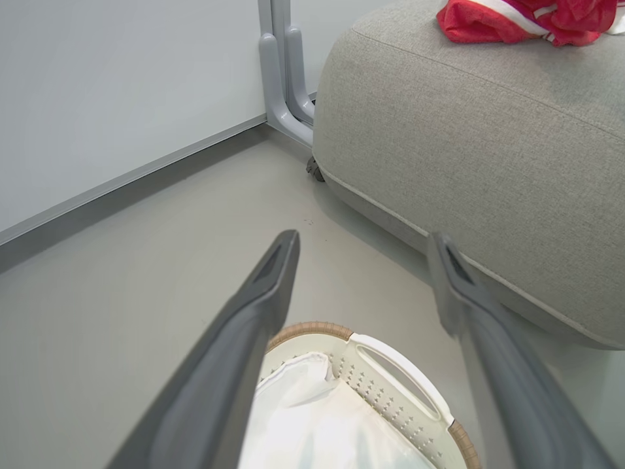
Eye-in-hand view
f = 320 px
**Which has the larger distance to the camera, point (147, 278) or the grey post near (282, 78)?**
grey post near (282, 78)

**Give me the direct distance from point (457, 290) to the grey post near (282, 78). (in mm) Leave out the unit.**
773

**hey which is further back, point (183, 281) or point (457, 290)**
point (183, 281)

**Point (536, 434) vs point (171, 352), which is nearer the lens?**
point (536, 434)

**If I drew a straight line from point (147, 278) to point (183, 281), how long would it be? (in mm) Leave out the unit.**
60

